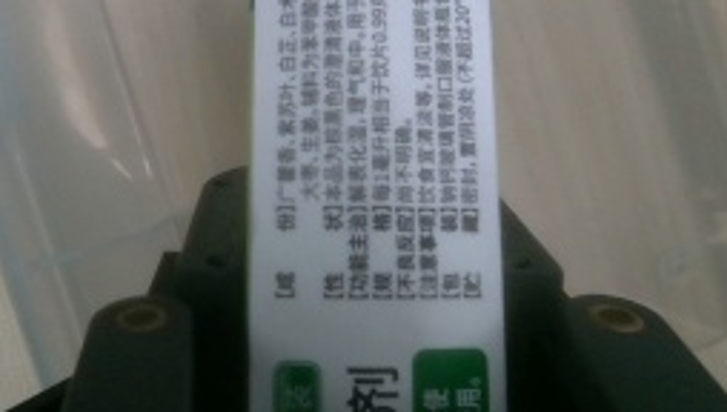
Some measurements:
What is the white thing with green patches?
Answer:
It looks like a medicine box with Chinese writing on it.
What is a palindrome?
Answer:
A palindrome is a word or phrase that reads the same forwards and backwards.
Could you work out the distance between the box seen at [370, 118] and the spot at pixel [582, 47]?
Answer:
approx. 15.8 cm
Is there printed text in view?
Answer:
Yes, there is printed text in view.
depth from camera for the box seen at [370, 118]
Answer:
approx. 7.5 cm
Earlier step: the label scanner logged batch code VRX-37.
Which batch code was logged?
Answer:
Batch code VRX-37
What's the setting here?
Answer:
A pale, wood-like surface with clear plastic
